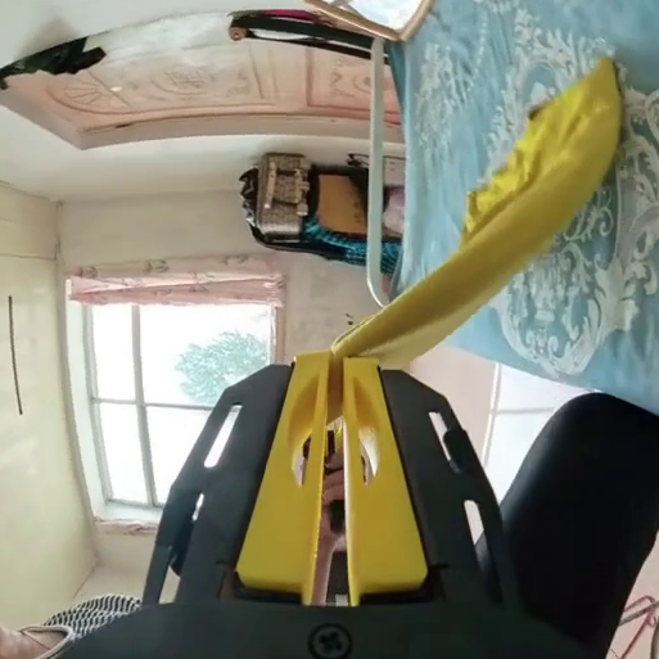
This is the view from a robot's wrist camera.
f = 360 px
does the spot at (303, 87) sit closer to the lens than the spot at (25, 276) does
Return a boolean.
=> True
quick q: the spot at (263, 75) farther from cam than the spot at (122, 228)? Return a boolean.
=> False
Is the spot at (52, 473) less than 1.3 m away from where the picture was taken? Return a boolean.
=> False
Guess how far the spot at (147, 283) is from the lens. Answer in metres. Number only.
=> 3.05
How far is the spot at (77, 518) from me, looking through this camera in metres? Number only.
=> 3.12
Can you estimate how far the spot at (147, 283) is from the spot at (303, 87) in metres? Number only.
=> 2.25
How much distance lies between the spot at (122, 228) and the spot at (263, 75), point to point in metres? Number only.
=> 2.22
Please compute the straight-line distance between the spot at (77, 518) and the spot at (52, 473). Answer in metres. Number only.
=> 0.71
